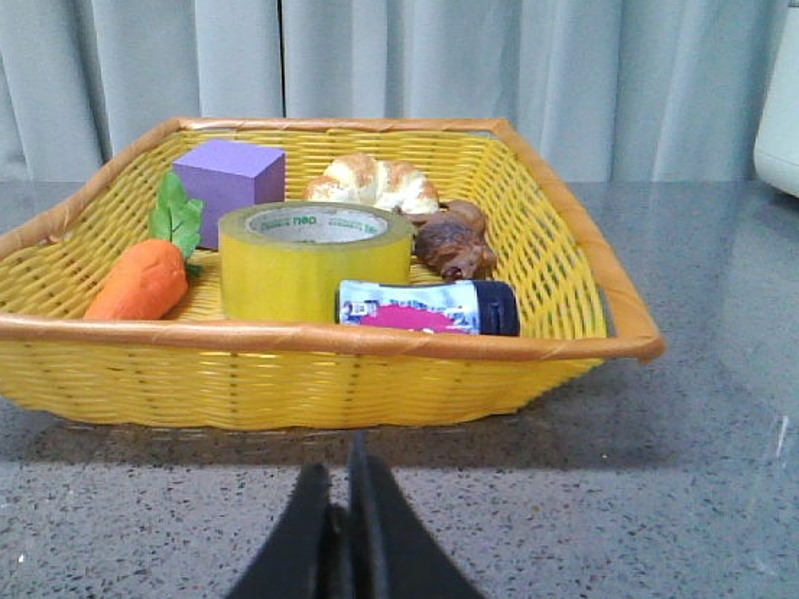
Input: Suppose I rotate this shot 90° clockwise to make it portrait. Will the carrot sit higher or lower in the frame than the small bottle at [431, 308]? Format: JSON
Output: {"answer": "higher"}
Input: Explaining to a person looking back at the camera: is the dark brown pastry on their left or right relative to the purple block at [229, 171]? Format: JSON
Output: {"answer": "left"}
Input: If the dark brown pastry were packed so it is in the same image column as the tape, would that mean pushing it left? Format: JSON
Output: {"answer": "yes"}
Input: If a tool must reach the carrot from the side not facing the bun, is that right or left, from the camera's view? Format: JSON
Output: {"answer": "left"}
Input: Suppose the planner mirrors the frame horizontally. Which side, right or left, holds the yellow basket at [279, 373]? Format: JSON
Output: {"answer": "right"}
Input: If the screen darkens row by row starting at the bottom, which of the carrot or the bun goes dark first? Format: JSON
Output: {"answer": "the carrot"}
